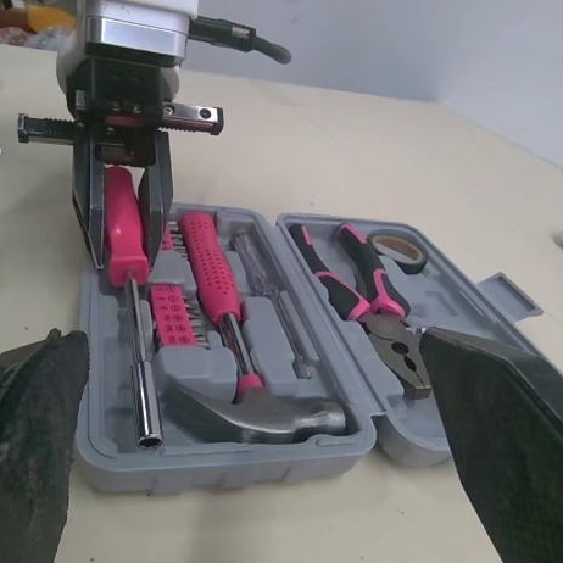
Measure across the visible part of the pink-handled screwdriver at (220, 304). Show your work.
Physical span ~ 2.0 cm
Opposite edges: (203, 309), (240, 299)
Apparent span = sqrt((240 - 203)**2 + (309 - 299)**2) = 38 px
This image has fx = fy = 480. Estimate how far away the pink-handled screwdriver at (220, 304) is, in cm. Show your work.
Depth = focal length * physical span / apparent span = 480 * 2.0 / 38 = 25.3 cm
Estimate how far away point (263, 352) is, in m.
0.227
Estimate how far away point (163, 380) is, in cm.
20.3
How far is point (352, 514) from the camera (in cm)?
18.5
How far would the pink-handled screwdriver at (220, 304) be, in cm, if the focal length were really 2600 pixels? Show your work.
Depth = focal length * physical span / apparent span = 2600 * 2.0 / 38 = 136.8 cm
